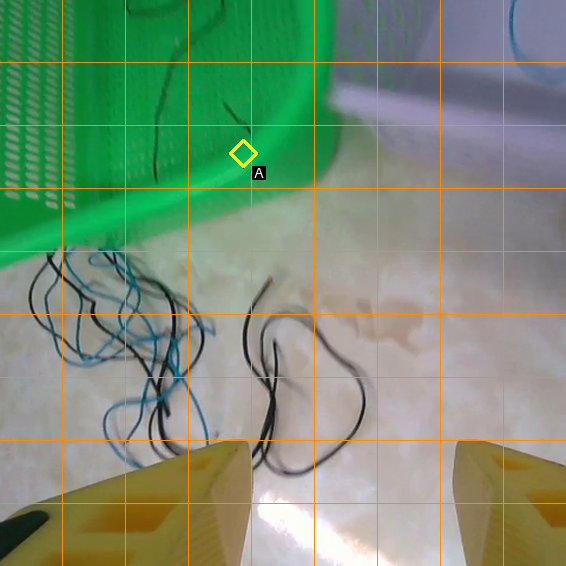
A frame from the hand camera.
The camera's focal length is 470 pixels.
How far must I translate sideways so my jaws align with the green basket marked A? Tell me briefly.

Something like 1.7 inches left.

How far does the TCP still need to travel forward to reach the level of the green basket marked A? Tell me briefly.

Around 4.9 inches forward.

